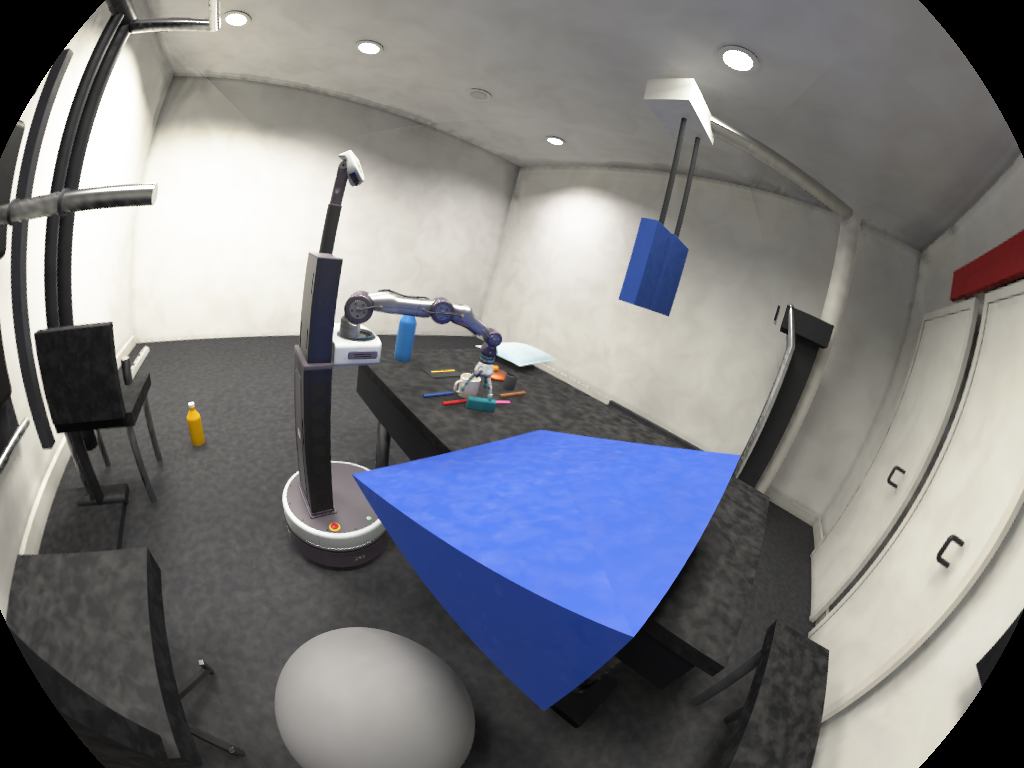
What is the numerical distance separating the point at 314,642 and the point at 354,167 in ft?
4.593

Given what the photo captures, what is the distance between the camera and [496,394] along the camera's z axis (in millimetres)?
1598

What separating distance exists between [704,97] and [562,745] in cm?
357.8

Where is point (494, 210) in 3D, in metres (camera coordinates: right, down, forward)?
(-0.275, -2.722, 4.813)

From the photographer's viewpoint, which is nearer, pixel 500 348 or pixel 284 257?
pixel 500 348

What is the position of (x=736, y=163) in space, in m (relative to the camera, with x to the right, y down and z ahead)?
(2.119, -2.081, 2.202)

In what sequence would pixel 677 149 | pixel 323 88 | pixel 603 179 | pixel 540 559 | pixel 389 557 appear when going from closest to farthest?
1. pixel 540 559
2. pixel 389 557
3. pixel 677 149
4. pixel 323 88
5. pixel 603 179

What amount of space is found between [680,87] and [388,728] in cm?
278.3

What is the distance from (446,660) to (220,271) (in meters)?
4.101

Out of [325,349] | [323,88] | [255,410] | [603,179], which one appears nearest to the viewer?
[325,349]

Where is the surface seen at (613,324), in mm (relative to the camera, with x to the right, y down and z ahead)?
(1231, -721, 3924)

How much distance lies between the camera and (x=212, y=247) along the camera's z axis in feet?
7.937

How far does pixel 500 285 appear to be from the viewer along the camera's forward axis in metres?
5.235

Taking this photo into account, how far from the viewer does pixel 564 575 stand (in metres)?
0.398

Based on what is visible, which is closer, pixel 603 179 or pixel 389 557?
pixel 389 557

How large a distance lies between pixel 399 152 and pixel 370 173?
1.579 feet

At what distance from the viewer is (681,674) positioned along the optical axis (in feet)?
1.733

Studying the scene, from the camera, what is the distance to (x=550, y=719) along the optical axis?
0.775 metres

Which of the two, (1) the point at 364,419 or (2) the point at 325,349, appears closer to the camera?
(2) the point at 325,349

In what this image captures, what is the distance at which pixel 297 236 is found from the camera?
10.165 feet

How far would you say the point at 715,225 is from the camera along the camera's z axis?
2.887 meters

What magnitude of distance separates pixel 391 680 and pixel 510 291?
5049 millimetres

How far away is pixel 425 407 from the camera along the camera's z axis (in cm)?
128.7
